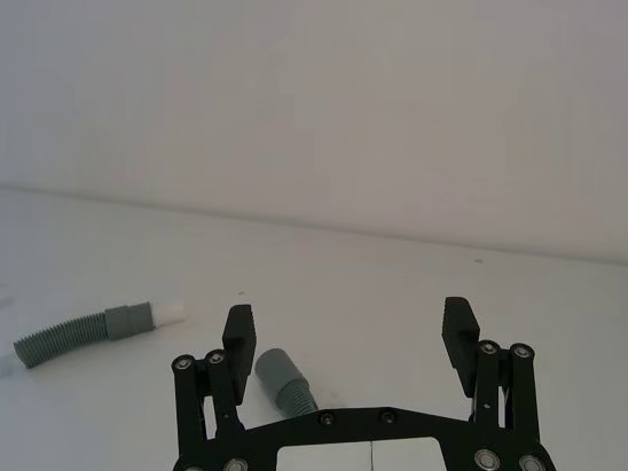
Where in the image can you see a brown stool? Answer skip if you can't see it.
skip
